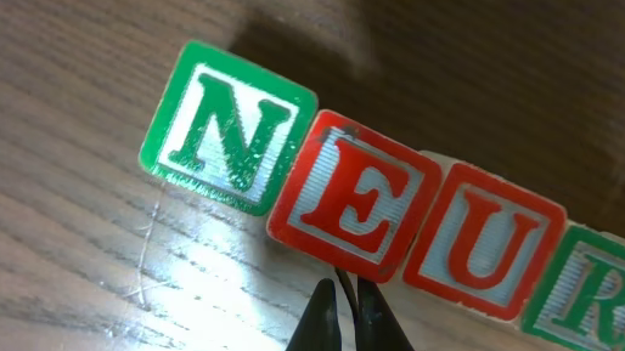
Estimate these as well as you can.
Operator: Work out how far the surface at [120, 103] is from the camera's viewpoint.
a: 172 millimetres b: 72 millimetres c: 46 millimetres d: 111 millimetres
Robot: d
Operator: If you stretched a string from the surface at [46, 171] straight to the surface at [123, 347], how long would it be?
a: 260 millimetres b: 121 millimetres c: 56 millimetres
Robot: c
Operator: So which is further, the surface at [123, 347] or the surface at [263, 181]?
a: the surface at [123, 347] b: the surface at [263, 181]
Robot: a
Operator: Identify whichever of the surface at [5, 74] and the surface at [514, 256] lies farther from the camera.
a: the surface at [514, 256] b: the surface at [5, 74]
Robot: b
Operator: Report the depth value at the surface at [60, 186].
a: 67 millimetres b: 114 millimetres
Robot: b
Operator: Say the depth of the surface at [46, 171].
a: 114 millimetres b: 61 millimetres
Robot: a
Operator: I'm wondering how far the surface at [5, 74] is from the surface at [60, 186].
a: 33 millimetres b: 18 millimetres c: 59 millimetres
Robot: a
